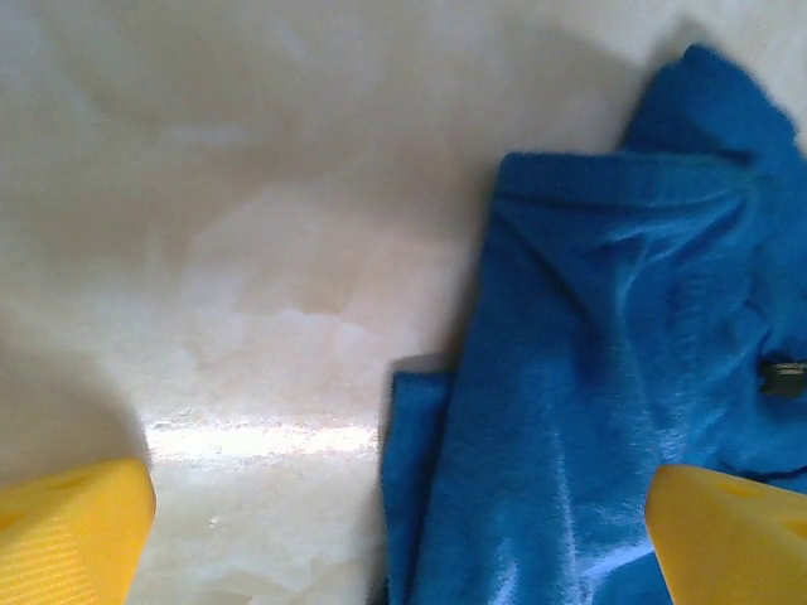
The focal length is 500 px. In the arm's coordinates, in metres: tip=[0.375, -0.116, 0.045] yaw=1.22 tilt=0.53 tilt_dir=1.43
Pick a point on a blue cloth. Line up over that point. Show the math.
Blue cloth: at (643, 267)
Spot straight below the gripper: (340, 416)
Error right in the image ≈ 0.069 m
Error up in the image ≈ 0.034 m
Image right, in the arm's axes = (cos(yaw), sin(yaw)) = (cos(1.22), sin(1.22)) = (0.344, 0.939)
Image up, in the arm's axes = (-sin(yaw), cos(yaw)) = (-0.939, 0.344)
Move = error right × image right + error up × image up = 0.069 × (0.344, 0.939) + 0.034 × (-0.939, 0.344) = (-0.008, 0.076) m
Target = tip + move = (0.375, -0.116) + (-0.008, 0.076) = (0.367, -0.040) m
Length of the move = √((-0.008)² + 0.076²) = 0.076 m
Already lined up (within 0.02 m)? 0.076 ≥ 0.02, so no
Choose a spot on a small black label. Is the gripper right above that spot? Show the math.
Small black label: at (786, 378)
Spot straight below the gripper: (340, 416)
Error right in the image ≈ 0.150 m
Error up in the image ≈ -0.014 m (measured parallel to the ground, though from here the point appears above the landing spot)
Image right, in the arm's axes = (cos(yaw), sin(yaw)) = (cos(1.22), sin(1.22)) = (0.344, 0.939)
Image up, in the arm's axes = (-sin(yaw), cos(yaw)) = (-0.939, 0.344)
Move = error right × image right + error up × image up = 0.150 × (0.344, 0.939) + (-0.014) × (-0.939, 0.344) = (0.065, 0.136) m
Target = tip + move = (0.375, -0.116) + (0.065, 0.136) = (0.440, 0.020) m
Length of the move = √(0.065² + 0.136²) = 0.151 m
Lined up (within 0.02 m)? 0.151 ≥ 0.02, so no
